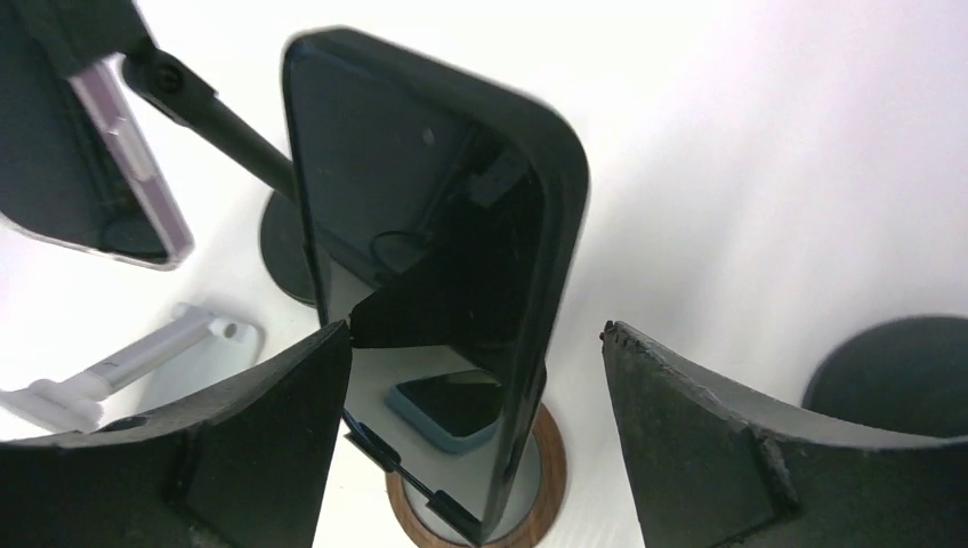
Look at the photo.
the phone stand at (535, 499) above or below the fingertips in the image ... Below
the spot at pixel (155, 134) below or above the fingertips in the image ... Above
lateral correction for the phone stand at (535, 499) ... Right
